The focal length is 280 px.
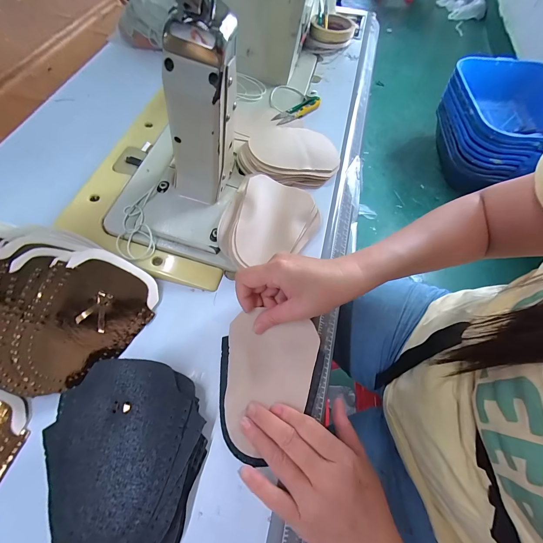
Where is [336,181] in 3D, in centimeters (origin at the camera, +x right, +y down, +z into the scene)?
(9.5, -13.1, 40.9)

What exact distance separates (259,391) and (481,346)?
196mm

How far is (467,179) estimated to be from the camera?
131.7 centimetres

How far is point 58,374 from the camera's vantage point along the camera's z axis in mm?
253

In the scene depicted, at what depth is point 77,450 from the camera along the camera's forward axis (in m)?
0.215

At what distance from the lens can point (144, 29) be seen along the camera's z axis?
524mm

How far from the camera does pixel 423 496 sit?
0.334 meters

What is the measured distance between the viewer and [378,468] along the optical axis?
37.6 cm

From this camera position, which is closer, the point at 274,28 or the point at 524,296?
the point at 524,296

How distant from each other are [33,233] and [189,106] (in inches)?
7.56

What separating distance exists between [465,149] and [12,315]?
5.108ft

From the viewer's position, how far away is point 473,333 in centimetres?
25.4

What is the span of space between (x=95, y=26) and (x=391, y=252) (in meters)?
0.971

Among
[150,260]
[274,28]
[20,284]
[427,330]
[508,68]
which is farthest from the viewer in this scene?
[508,68]

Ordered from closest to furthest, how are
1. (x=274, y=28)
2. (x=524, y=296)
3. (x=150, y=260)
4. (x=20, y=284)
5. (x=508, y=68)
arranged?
(x=524, y=296) → (x=20, y=284) → (x=150, y=260) → (x=274, y=28) → (x=508, y=68)

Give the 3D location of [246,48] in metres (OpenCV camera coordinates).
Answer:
(-0.041, -0.361, 0.454)

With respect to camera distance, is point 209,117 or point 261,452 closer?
point 261,452

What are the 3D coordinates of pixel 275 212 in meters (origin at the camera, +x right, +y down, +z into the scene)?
(0.005, -0.073, 0.349)

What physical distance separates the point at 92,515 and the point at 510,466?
0.306 metres

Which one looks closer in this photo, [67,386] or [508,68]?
[67,386]

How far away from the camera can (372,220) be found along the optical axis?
52.63 inches

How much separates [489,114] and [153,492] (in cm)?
197.0

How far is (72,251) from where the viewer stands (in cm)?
27.9
